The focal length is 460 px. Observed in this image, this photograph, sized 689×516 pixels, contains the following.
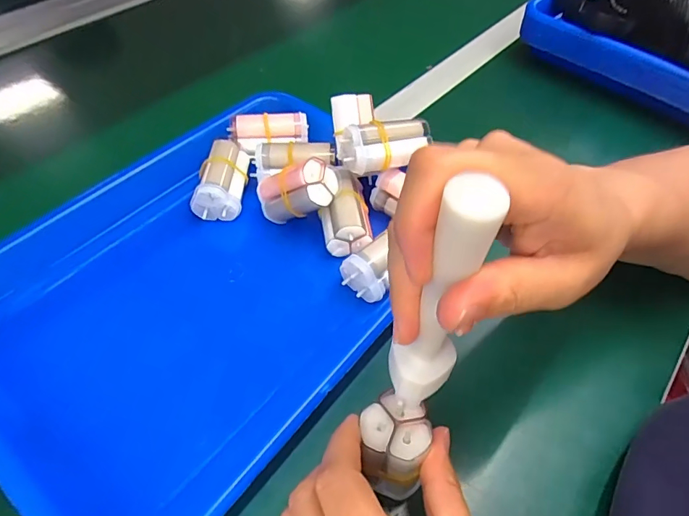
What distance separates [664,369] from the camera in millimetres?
300

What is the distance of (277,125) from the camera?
0.41 meters

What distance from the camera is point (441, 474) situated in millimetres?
210

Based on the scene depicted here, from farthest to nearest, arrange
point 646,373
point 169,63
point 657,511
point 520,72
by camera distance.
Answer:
point 169,63
point 520,72
point 646,373
point 657,511

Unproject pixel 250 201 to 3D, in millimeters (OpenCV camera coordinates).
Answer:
(-76, -46, 385)

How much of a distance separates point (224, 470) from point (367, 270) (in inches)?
5.59

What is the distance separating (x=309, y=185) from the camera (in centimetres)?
32.0

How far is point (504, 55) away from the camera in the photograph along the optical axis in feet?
1.75

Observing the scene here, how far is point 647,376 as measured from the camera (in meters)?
0.30

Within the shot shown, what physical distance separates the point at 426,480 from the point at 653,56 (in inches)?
17.31

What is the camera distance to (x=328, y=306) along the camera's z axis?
1.079 ft

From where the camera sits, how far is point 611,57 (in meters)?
0.45

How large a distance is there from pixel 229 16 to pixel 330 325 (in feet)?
3.85

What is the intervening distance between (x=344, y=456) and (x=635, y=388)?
0.22 m

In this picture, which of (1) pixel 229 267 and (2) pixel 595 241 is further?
(1) pixel 229 267

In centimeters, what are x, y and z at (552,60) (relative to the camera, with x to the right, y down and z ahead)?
(23.3, -22.2, 50.4)

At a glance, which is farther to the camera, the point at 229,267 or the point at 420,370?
the point at 229,267

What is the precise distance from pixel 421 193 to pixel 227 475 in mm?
198

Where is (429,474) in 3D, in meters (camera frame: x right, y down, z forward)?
(0.039, 0.099, 0.210)

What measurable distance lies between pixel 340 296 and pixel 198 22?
118.1 cm

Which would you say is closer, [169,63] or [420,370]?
[420,370]

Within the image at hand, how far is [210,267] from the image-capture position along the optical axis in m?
0.35

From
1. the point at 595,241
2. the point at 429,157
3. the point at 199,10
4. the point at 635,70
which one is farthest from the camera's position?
the point at 199,10
